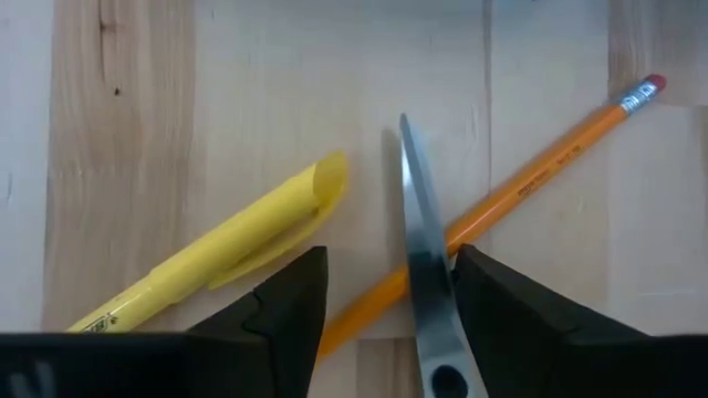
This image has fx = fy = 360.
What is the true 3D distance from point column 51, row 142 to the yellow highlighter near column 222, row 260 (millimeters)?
I get 59 millimeters.
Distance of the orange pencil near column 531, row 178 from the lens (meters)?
About 0.117 meters.
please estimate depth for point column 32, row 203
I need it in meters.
Looks like 0.099 meters.
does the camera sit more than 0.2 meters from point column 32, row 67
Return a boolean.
False
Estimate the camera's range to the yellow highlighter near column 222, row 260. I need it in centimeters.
Around 9.8 centimeters.
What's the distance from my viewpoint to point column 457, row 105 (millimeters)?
Somewhere near 117 millimeters.
